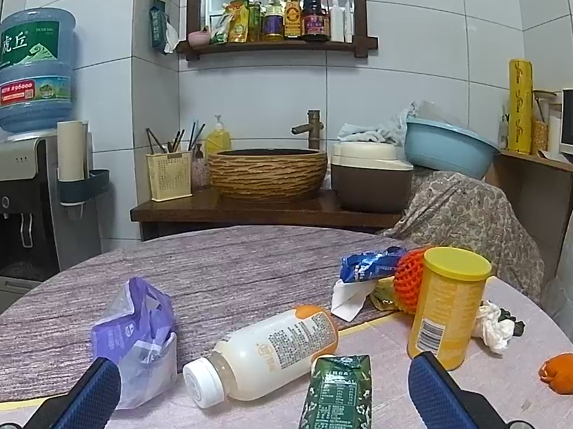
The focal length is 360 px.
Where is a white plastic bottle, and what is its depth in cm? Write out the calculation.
Location: (263, 358)
Edges: (246, 326), (276, 389)
Span in the image = √((276 − 246)² + (389 − 326)²) = 70 px
Real span ≈ 5.8 cm
Distance from the camera = focal length × real span / span in the image = 360 × 5.8 / 70 = 29.8 cm
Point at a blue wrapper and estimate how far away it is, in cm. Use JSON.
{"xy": [369, 266], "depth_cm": 39.4}
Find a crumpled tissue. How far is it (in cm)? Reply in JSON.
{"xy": [494, 324], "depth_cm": 33.6}
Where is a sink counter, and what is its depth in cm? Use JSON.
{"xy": [263, 209], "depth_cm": 97.9}
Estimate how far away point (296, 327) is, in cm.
30.3
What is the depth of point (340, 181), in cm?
93.4
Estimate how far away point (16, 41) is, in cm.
69.1
